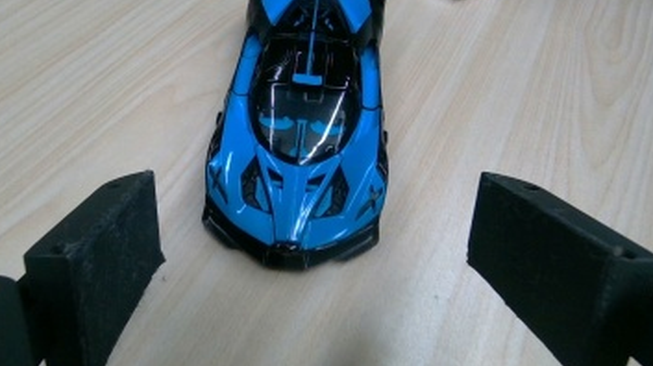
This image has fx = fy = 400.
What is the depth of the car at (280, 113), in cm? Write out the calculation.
Actual size ≈ 6.2 cm
Opposite edges: (224, 110), (381, 120)
Size in pixels = sqrt((381 - 224)^2 + (120 - 110)^2) = 157 px
Depth = focal length * actual size / size in pixels = 400 * 6.2 / 157 = 15.8 cm
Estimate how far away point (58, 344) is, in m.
0.066
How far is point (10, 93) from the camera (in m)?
0.192
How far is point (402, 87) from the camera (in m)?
0.202
